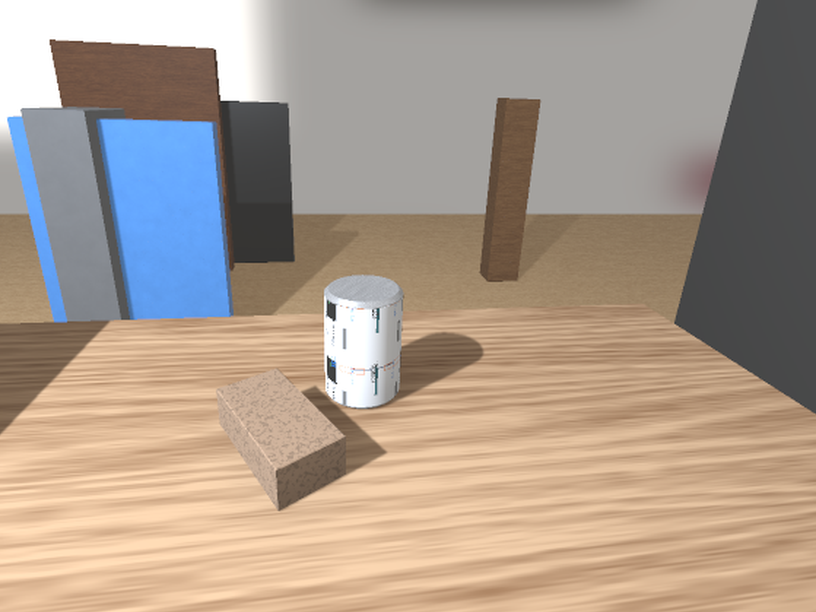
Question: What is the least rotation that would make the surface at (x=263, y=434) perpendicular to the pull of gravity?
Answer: 1°.

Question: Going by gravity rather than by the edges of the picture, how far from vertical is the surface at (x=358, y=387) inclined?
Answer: 0°.

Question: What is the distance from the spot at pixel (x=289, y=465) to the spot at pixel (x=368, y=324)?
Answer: 13 cm.

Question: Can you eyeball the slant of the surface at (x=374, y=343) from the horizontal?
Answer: 90°.

